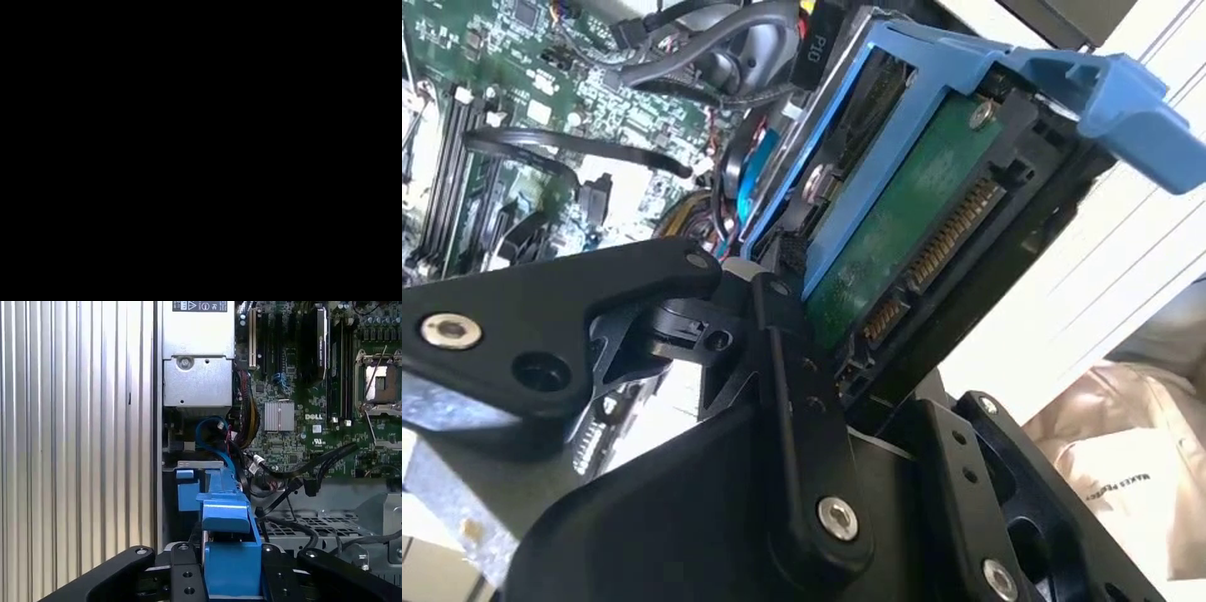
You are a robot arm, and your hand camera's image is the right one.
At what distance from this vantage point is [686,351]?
105 millimetres

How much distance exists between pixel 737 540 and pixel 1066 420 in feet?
2.172

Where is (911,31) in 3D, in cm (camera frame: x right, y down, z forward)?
(3.1, -7.7, 14.2)

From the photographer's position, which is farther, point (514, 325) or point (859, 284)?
point (859, 284)

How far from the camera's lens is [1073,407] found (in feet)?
2.004

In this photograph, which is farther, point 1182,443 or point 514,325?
point 1182,443

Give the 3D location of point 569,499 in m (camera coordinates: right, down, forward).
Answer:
(-0.027, 0.024, 0.058)

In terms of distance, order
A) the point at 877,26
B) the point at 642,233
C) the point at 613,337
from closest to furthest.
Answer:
1. the point at 613,337
2. the point at 877,26
3. the point at 642,233

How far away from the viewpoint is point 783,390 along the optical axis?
0.264 ft

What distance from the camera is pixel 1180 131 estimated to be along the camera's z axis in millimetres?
69

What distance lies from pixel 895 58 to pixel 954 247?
0.266 feet

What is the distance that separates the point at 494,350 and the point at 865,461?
0.195 feet

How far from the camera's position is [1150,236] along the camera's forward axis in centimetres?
38.9

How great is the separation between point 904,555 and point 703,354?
0.056 meters

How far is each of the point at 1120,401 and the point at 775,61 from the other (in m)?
0.555

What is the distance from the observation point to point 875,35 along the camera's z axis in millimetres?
166

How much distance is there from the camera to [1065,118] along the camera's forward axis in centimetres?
8.1

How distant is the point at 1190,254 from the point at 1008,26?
336mm

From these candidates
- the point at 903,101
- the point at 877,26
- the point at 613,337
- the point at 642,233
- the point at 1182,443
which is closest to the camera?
the point at 613,337

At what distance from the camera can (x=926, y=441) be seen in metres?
0.093

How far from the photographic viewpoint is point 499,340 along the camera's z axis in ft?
0.214

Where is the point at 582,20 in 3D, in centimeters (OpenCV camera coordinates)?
(-13.6, -17.2, 30.3)

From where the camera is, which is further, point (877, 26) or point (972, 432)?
point (877, 26)
